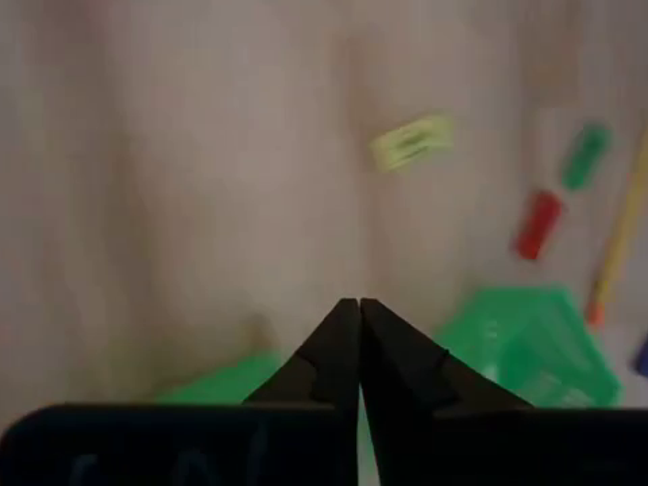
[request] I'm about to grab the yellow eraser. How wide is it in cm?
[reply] Roughly 2.1 cm.
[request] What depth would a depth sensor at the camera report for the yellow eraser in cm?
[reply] About 26.1 cm.
